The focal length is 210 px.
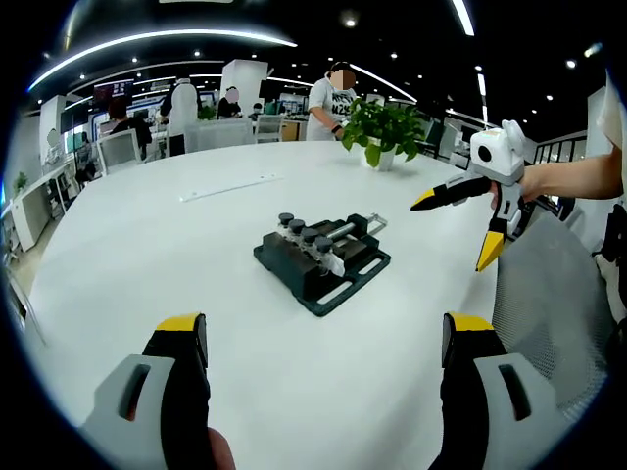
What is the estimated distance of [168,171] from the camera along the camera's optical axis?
61.5cm

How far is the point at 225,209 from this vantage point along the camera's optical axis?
0.393 metres

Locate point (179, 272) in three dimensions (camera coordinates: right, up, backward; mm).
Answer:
(-187, -59, -224)

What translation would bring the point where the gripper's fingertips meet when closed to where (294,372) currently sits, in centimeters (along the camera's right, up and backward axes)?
(-2.6, -6.6, -3.0)

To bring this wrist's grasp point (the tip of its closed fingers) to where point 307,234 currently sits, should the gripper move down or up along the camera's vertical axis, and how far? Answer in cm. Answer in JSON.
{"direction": "up", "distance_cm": 5.2}

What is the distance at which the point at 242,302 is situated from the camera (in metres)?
0.207

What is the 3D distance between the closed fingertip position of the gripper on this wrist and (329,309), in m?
0.097

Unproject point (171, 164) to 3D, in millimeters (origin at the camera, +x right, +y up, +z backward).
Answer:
(-652, 276, -706)

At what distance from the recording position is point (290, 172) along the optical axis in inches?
25.18

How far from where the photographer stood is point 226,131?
114.9 centimetres

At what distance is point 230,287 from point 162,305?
0.092 m

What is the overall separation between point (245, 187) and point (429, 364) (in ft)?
1.713

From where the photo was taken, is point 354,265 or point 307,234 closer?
point 307,234

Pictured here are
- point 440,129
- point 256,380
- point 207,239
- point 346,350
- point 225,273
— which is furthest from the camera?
point 440,129

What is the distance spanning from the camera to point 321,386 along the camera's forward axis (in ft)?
0.447

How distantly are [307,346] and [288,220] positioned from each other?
14.4 cm

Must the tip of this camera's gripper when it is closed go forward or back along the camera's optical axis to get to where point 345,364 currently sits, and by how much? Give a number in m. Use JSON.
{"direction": "forward", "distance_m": 0.041}

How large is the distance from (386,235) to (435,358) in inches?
9.55

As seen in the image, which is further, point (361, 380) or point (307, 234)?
point (307, 234)

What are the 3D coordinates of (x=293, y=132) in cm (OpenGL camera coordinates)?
(-53.3, 184.9, -369.7)

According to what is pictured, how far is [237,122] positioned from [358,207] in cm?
115.5

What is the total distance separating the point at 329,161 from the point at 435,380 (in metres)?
0.836

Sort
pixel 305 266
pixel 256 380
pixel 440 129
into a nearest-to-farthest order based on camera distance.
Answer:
pixel 256 380
pixel 305 266
pixel 440 129

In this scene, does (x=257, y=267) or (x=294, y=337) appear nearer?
(x=294, y=337)

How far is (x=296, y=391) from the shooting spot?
130 mm

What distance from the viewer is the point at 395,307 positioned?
221 mm

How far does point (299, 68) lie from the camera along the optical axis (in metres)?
4.394
